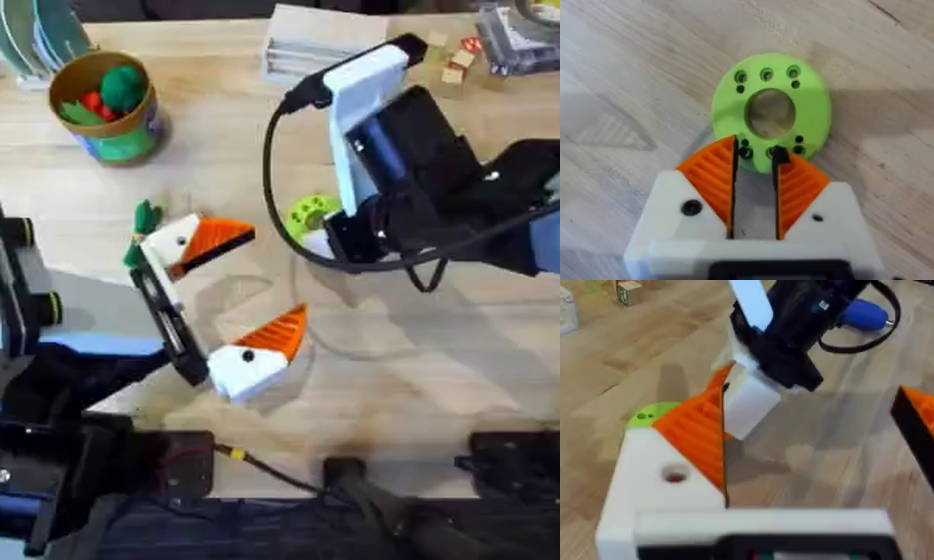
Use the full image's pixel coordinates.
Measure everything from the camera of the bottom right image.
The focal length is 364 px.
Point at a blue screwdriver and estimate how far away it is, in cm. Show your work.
Location: (862, 313)
Edge pixels: (860, 329), (869, 302)
Size in pixels = sqrt((869 - 860)**2 + (329 - 302)**2) = 28 px
Real size ~ 4.7 cm
Distance = focal length * real size / size in pixels = 364 * 4.7 / 28 = 61.1 cm
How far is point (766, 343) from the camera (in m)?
0.26
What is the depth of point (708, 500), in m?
0.10
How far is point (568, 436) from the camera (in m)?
0.36
